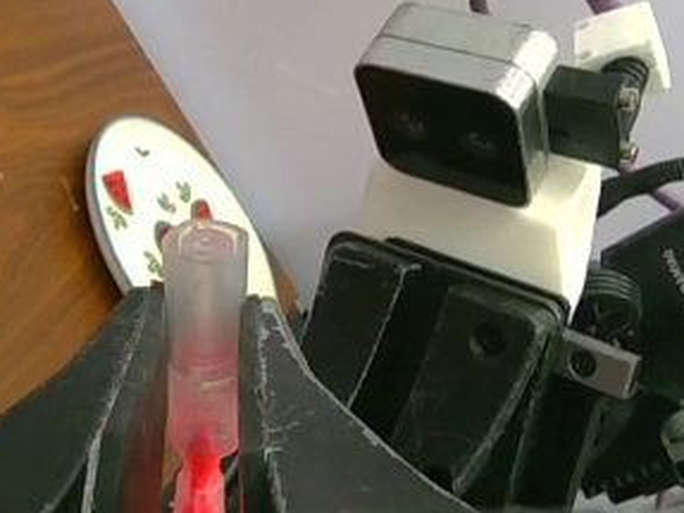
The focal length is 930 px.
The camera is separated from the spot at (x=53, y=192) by 57.5 cm.
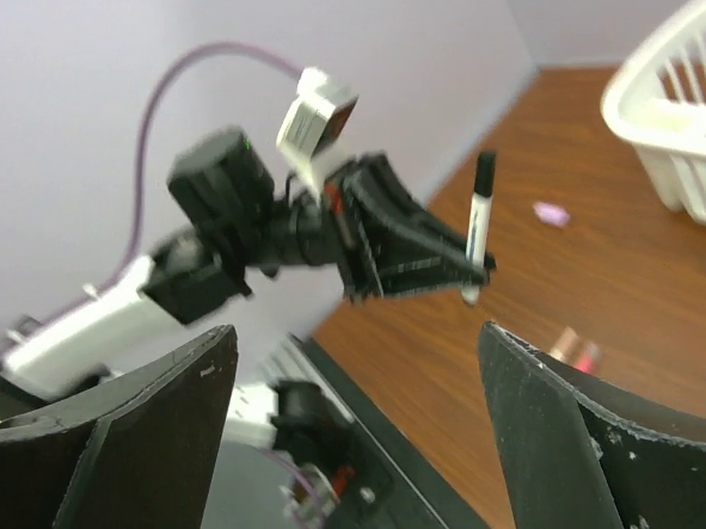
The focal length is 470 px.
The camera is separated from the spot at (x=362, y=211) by 32.9 cm.
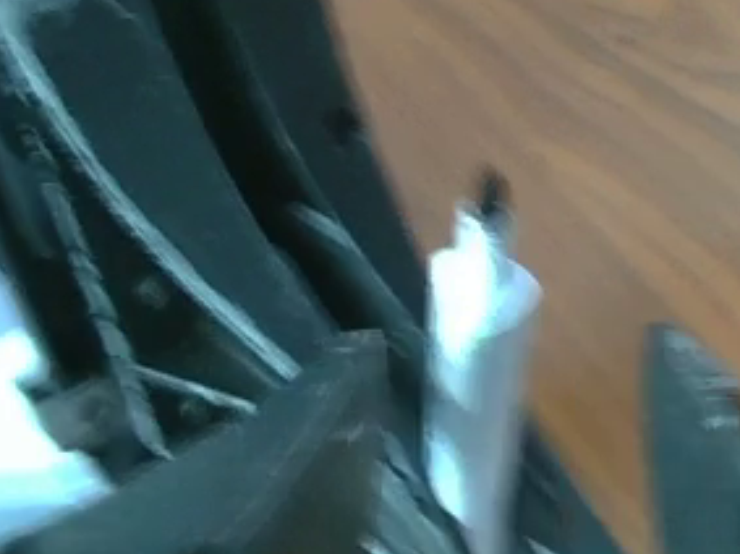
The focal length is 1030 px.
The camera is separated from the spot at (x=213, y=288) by 17.3 cm.
